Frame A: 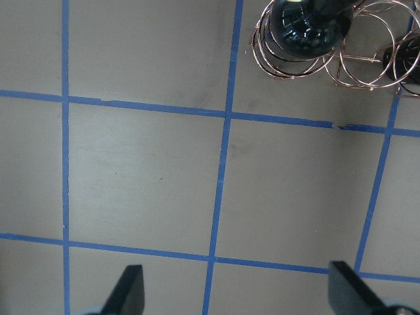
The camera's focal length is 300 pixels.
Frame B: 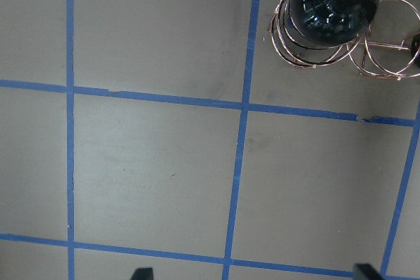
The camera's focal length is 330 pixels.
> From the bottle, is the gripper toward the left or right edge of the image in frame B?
left
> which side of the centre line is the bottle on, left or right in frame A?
right
